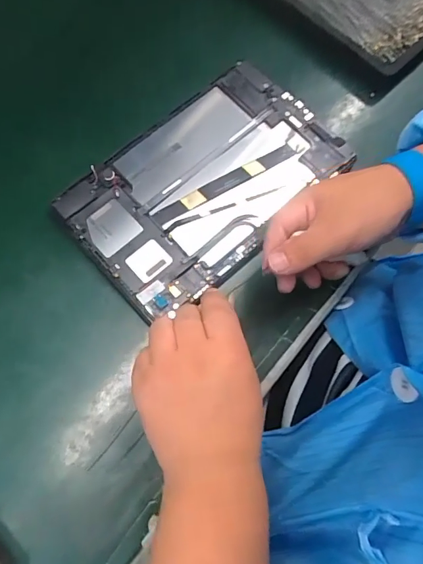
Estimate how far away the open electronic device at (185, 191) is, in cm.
39.2
